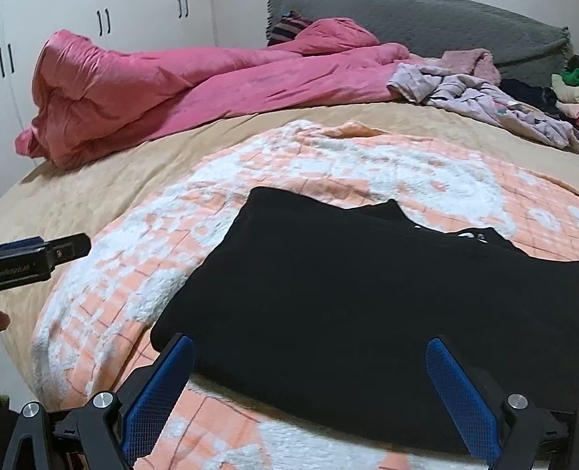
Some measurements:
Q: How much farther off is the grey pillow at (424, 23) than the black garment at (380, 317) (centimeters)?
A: Approximately 117cm
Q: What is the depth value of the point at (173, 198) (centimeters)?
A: Approximately 41cm
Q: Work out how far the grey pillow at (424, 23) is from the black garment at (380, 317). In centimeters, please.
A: Approximately 201cm
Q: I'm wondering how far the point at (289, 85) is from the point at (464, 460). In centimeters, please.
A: Approximately 94cm
